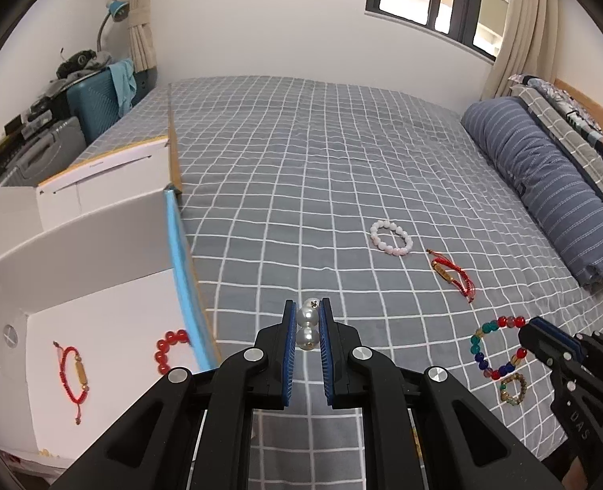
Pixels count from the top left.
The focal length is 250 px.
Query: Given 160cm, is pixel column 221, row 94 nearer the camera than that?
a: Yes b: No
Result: a: Yes
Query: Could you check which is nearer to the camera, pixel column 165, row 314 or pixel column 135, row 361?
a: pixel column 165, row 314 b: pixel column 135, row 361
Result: b: pixel column 135, row 361
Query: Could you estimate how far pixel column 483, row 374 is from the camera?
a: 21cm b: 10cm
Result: a: 21cm
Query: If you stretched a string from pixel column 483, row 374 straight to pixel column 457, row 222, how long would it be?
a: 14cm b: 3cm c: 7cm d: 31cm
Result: d: 31cm
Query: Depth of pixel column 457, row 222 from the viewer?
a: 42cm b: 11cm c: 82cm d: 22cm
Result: a: 42cm
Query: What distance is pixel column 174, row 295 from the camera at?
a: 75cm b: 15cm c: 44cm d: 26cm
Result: d: 26cm
